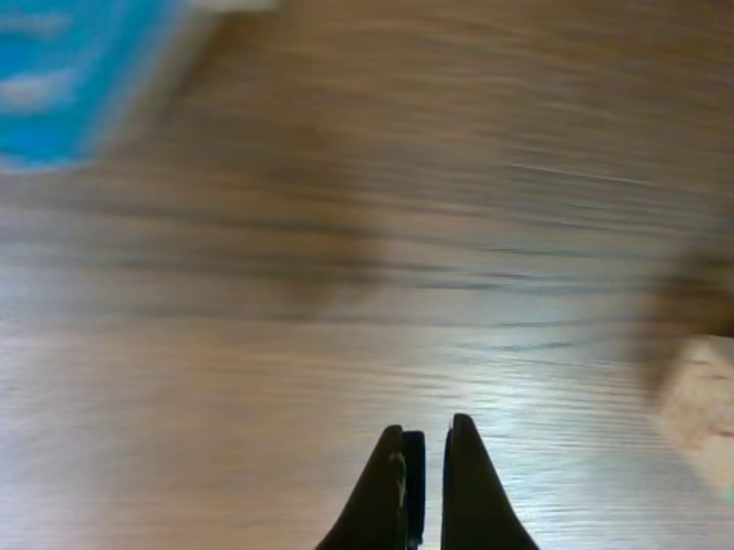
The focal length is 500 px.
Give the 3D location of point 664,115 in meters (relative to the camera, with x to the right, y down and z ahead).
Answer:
(0.064, -0.034, 0.100)

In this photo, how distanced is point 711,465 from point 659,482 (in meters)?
0.04

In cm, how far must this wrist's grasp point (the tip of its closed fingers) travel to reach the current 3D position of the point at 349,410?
3.1

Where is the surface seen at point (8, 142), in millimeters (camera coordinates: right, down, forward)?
(-42, -16, 62)

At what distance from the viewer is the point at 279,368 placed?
0.381 feet

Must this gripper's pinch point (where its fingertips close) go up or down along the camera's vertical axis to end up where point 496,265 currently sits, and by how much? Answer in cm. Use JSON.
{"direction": "up", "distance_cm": 3.6}

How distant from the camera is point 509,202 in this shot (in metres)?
0.10

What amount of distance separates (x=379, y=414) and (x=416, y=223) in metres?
0.05

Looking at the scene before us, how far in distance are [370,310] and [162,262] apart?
4.4 cm

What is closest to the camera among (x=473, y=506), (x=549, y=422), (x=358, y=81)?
(x=473, y=506)

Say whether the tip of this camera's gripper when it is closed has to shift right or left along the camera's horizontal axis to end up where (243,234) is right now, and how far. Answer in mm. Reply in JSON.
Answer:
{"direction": "left", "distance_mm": 33}

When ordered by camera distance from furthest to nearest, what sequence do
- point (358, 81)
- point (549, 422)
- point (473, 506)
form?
point (549, 422) → point (358, 81) → point (473, 506)

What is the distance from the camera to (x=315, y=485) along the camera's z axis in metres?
0.13

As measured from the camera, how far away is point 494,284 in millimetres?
113

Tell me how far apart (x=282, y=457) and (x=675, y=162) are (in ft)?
0.39

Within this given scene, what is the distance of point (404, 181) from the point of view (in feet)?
0.33

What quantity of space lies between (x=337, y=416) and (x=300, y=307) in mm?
32

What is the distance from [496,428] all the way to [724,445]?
56 mm

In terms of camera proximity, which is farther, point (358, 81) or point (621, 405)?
point (621, 405)

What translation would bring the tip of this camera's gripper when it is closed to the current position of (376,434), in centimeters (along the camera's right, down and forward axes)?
(-0.6, 0.7, 3.3)

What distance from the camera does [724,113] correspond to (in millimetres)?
102

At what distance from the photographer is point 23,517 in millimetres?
125

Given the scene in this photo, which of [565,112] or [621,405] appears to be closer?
[565,112]

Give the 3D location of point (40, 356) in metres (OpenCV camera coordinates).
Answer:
(-0.067, 0.017, 0.108)

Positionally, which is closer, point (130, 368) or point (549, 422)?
point (130, 368)

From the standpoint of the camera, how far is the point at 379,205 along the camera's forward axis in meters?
0.10

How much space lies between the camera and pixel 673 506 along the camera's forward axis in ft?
0.52
